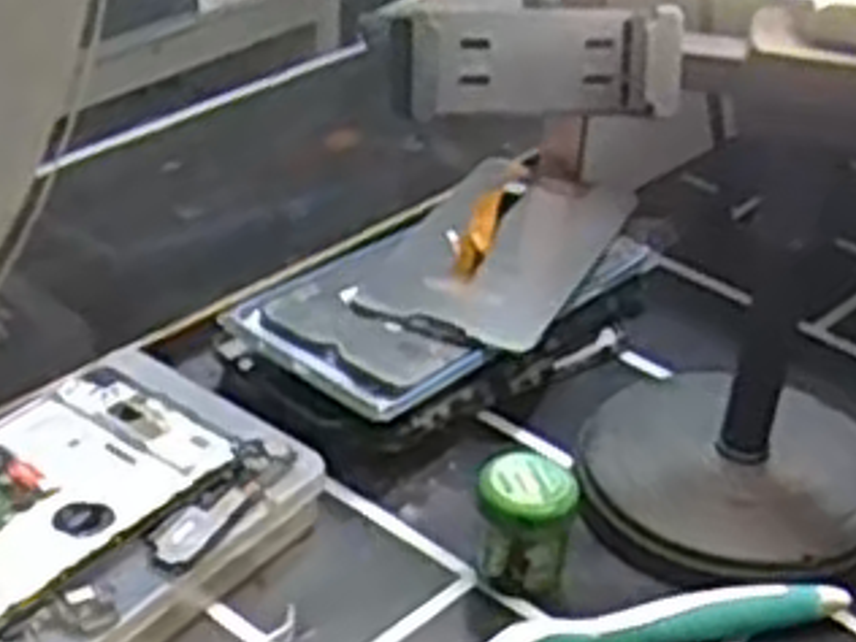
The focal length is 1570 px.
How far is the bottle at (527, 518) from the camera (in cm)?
49.9
